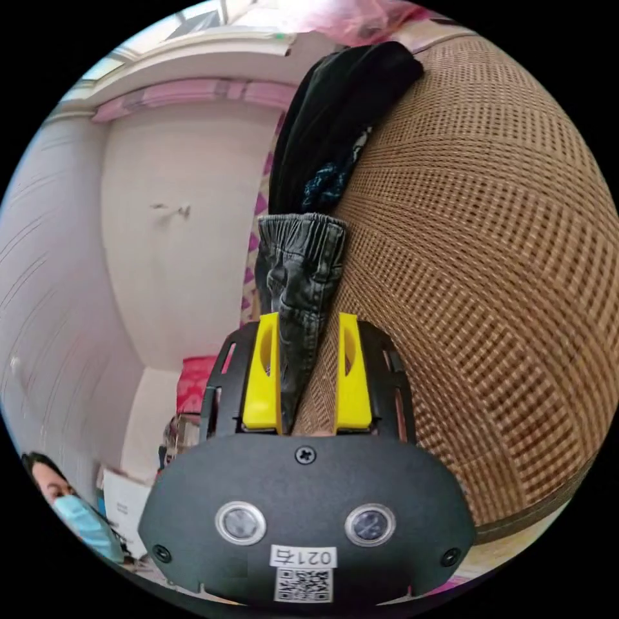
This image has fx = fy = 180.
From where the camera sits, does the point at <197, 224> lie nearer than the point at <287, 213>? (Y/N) N.
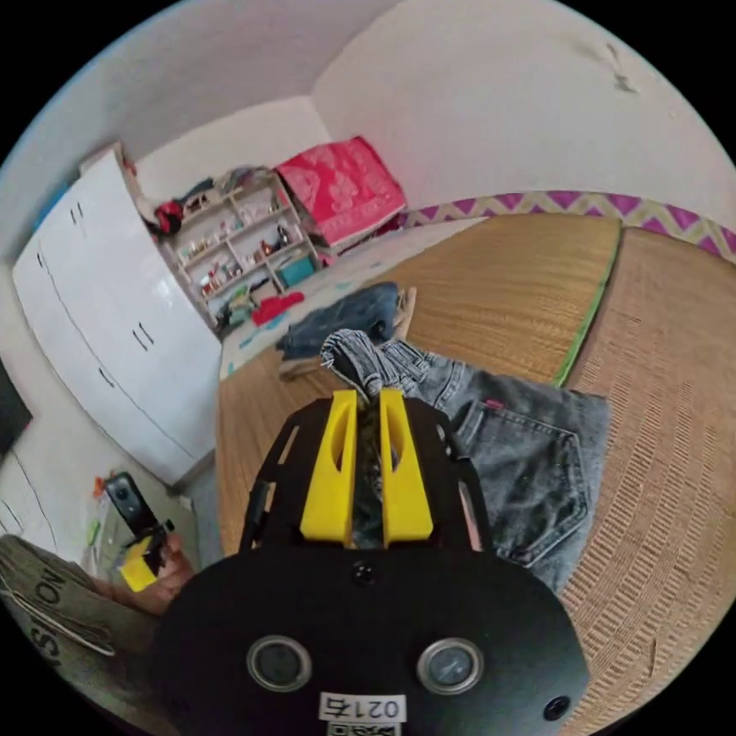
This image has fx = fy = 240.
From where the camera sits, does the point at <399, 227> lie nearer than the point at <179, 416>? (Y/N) N.
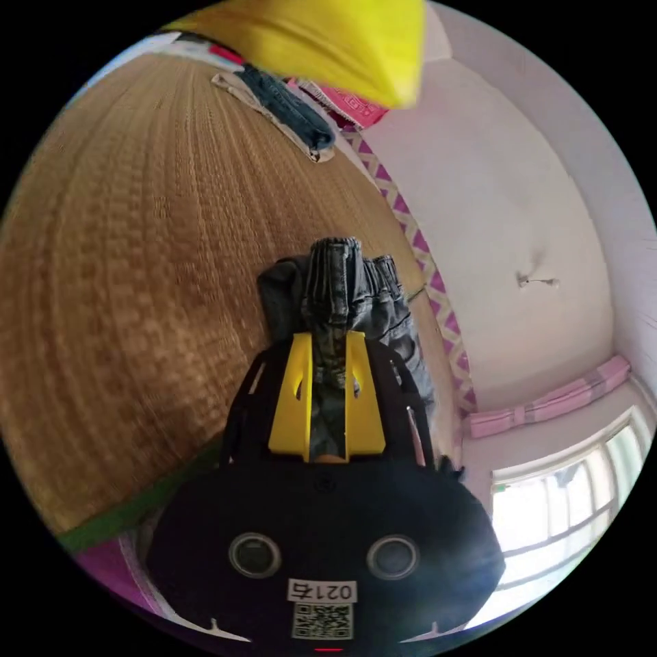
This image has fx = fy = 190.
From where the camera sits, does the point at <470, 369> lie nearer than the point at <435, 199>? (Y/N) N.
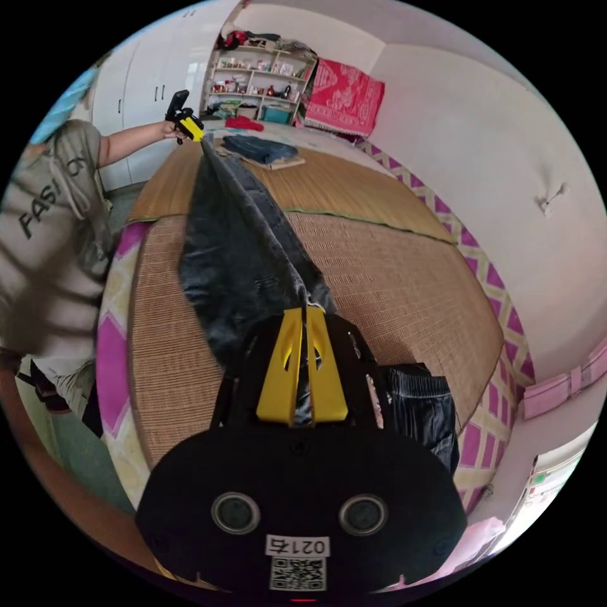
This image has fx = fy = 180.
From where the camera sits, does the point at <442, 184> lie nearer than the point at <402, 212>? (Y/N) N.
